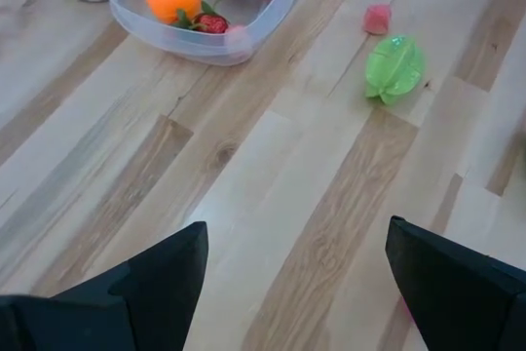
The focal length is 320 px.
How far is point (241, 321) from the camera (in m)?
0.241
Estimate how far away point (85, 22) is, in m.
0.345
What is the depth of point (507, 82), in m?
0.314
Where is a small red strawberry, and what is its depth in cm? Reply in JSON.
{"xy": [209, 22], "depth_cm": 29.8}
